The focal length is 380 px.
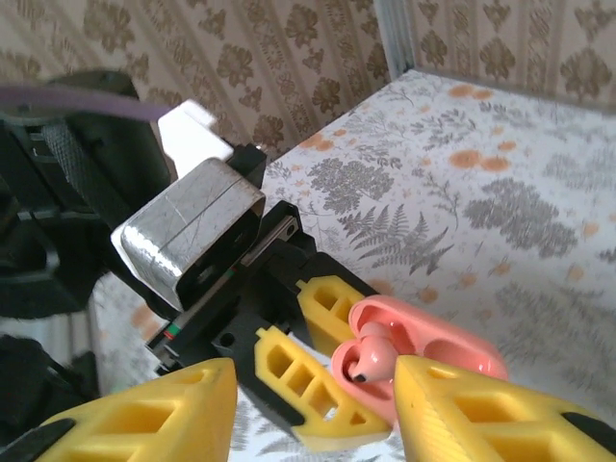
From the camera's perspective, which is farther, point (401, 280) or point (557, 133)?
point (557, 133)

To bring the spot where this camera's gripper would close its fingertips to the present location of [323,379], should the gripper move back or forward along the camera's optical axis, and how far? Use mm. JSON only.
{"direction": "forward", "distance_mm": 53}

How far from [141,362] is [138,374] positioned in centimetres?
1.6

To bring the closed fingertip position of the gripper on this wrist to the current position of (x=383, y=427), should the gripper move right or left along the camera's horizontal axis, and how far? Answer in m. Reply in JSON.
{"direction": "right", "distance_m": 0.026}

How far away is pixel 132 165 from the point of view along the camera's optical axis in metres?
0.178

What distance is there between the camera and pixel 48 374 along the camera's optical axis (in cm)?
38.5

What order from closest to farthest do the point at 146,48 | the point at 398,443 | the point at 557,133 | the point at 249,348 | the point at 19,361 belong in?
the point at 249,348 → the point at 398,443 → the point at 19,361 → the point at 557,133 → the point at 146,48

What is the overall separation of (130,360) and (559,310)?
48.6 cm

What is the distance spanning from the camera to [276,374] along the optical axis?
0.488 feet

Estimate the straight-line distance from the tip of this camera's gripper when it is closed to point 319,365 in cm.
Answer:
5.9

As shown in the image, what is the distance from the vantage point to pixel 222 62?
24.83 inches

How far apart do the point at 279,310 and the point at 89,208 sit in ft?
0.365

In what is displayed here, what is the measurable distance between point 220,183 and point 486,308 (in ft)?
1.069

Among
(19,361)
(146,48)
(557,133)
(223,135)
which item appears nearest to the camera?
(19,361)

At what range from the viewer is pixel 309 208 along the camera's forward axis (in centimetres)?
55.7

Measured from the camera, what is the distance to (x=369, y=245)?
46.7 cm

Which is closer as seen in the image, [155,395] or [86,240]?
[155,395]

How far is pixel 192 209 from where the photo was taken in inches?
4.45

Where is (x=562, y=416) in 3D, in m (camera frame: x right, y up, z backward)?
(0.042, -0.031, -0.062)

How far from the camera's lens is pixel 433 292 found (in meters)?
0.393

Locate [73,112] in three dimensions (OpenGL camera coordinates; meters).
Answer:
(-0.098, 0.049, -0.154)

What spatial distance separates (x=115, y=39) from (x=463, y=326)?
0.597m

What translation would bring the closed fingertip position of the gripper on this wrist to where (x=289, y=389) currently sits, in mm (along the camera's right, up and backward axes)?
(-9, -25, -51)

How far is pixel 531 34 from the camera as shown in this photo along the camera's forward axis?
53.9 cm

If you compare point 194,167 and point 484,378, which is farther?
point 194,167

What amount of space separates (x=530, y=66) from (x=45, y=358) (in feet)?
2.450

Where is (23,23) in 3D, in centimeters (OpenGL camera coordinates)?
(-37.4, 27.0, -48.5)
